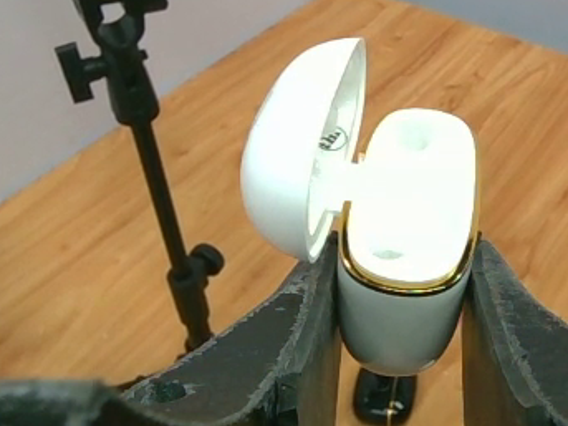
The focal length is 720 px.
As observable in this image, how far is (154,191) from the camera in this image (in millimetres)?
384

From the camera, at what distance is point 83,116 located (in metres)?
0.77

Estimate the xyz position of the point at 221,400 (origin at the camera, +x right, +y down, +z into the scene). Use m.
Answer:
(-0.006, 0.018, 0.074)

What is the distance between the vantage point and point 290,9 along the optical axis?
37.19 inches

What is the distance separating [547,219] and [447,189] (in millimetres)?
561

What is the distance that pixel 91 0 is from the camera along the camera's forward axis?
11.72 inches

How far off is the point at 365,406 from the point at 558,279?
0.684ft

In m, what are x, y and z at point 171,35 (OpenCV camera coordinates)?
(-0.121, -0.197, 0.812)

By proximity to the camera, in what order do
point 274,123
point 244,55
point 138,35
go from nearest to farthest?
1. point 274,123
2. point 138,35
3. point 244,55

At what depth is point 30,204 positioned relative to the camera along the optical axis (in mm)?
728

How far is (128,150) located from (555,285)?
44.9cm

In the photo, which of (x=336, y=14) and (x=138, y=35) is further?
(x=336, y=14)

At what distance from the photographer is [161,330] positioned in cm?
60.3

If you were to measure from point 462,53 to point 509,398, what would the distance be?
81.8 centimetres

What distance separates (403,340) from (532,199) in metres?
0.59

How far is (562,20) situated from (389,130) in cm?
84.4

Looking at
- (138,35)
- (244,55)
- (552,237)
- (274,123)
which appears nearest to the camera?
(274,123)

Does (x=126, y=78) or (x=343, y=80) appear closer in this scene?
(x=343, y=80)

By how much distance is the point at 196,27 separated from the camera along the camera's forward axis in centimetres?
83.5

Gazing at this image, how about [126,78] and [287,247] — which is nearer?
[287,247]

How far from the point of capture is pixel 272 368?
8.5cm

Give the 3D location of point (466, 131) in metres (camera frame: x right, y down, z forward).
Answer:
(0.034, -0.015, 0.130)

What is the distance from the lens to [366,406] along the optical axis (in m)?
0.51
